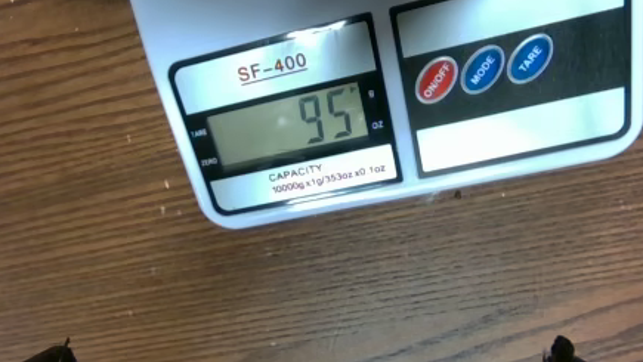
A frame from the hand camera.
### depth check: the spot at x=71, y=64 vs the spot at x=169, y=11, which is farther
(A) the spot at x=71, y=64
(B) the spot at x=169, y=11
A

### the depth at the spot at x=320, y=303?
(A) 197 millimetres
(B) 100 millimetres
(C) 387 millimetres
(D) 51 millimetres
A

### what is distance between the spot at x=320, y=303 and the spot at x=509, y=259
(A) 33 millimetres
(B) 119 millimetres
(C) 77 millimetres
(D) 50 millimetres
C

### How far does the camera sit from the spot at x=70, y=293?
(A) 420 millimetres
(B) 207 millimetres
B

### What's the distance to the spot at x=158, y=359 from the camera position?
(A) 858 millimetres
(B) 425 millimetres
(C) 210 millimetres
C

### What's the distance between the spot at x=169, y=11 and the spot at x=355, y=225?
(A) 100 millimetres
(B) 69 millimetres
A

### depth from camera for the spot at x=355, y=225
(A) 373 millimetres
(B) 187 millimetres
B

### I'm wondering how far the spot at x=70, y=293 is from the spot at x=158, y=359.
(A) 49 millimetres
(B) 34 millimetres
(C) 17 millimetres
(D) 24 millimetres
A

